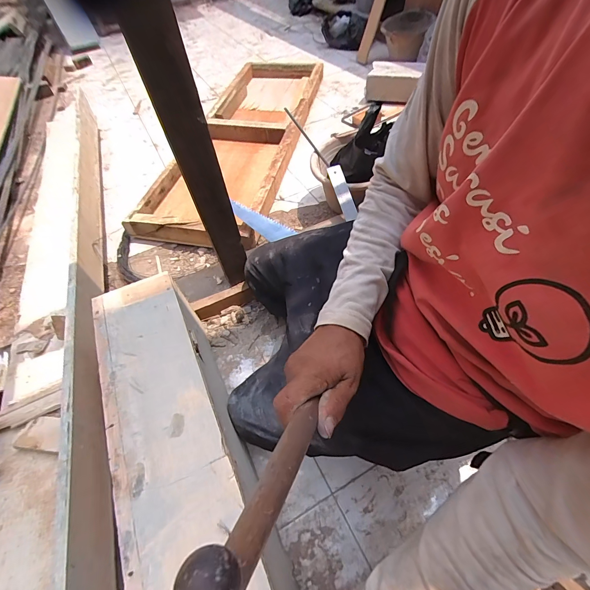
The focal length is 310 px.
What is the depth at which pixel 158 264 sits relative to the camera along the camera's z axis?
90.9cm

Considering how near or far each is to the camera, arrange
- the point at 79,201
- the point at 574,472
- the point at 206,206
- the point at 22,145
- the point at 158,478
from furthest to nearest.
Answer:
1. the point at 22,145
2. the point at 79,201
3. the point at 206,206
4. the point at 158,478
5. the point at 574,472

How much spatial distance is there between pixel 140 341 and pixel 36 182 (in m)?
1.161

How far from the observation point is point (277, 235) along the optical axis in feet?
2.684

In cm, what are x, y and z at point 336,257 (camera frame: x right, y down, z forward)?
(7.5, -6.7, 55.5)

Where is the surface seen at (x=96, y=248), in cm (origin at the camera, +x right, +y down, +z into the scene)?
(-53.1, -12.5, 82.2)

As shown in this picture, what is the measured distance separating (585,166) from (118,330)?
1.912ft

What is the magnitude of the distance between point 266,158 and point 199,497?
1.118 m

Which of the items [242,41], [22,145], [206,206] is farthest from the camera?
[242,41]

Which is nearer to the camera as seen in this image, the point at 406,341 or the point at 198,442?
the point at 406,341

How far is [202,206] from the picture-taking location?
575mm

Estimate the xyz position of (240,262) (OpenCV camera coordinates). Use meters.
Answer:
(-0.126, -0.075, 0.713)

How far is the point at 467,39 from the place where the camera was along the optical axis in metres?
0.231

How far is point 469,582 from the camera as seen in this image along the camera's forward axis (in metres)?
0.284

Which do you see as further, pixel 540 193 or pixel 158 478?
pixel 158 478

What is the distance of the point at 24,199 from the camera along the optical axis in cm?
111.0

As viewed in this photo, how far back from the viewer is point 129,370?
474 millimetres

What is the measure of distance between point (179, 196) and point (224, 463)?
2.980ft

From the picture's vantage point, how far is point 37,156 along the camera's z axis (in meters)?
1.286

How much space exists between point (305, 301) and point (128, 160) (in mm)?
1105

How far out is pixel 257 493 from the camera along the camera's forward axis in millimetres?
170

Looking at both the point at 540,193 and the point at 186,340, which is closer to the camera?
the point at 540,193

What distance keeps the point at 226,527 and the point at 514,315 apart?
0.369 m
